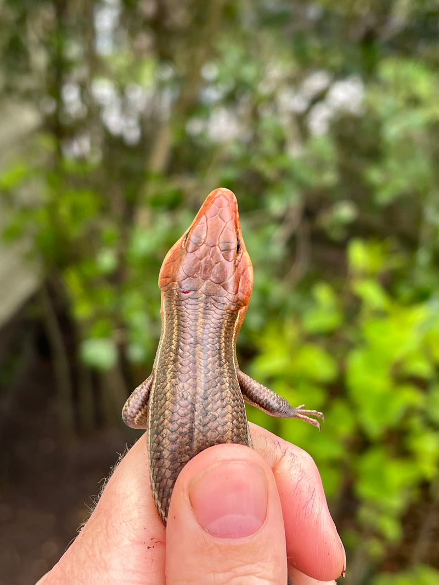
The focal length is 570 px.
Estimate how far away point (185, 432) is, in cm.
10.0
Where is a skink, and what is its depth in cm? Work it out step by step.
Location: (202, 350)
Opposite edges: (164, 521), (223, 189)
Apparent size = sqrt((223 - 164)**2 + (521 - 189)**2) = 337 px
Physical size ~ 6.4 cm
Depth = focal length * physical size / apparent size = 570 * 6.4 / 337 = 10.8 cm
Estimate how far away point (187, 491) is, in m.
0.09
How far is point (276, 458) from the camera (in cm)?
13.0
